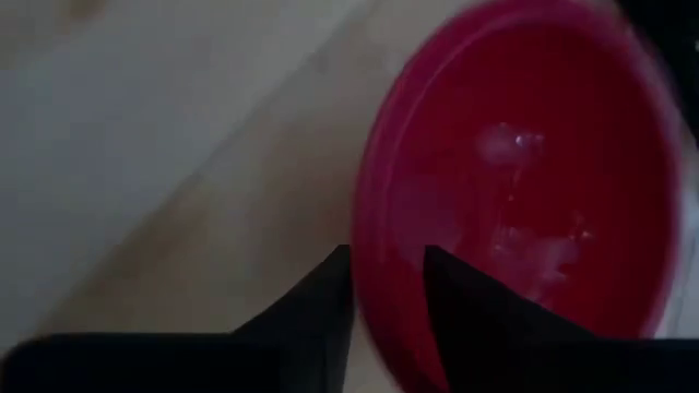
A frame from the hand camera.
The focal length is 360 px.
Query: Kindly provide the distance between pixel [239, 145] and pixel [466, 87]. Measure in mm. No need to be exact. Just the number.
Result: 70
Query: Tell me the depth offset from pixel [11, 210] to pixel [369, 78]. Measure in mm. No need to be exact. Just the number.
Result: 56
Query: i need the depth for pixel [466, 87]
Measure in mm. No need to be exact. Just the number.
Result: 104
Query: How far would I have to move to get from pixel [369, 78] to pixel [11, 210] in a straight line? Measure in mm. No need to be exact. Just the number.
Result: 114
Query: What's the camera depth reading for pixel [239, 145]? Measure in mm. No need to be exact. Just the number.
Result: 109
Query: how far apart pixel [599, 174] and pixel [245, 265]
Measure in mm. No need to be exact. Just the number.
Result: 122
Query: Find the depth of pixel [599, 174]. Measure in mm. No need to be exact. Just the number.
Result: 122
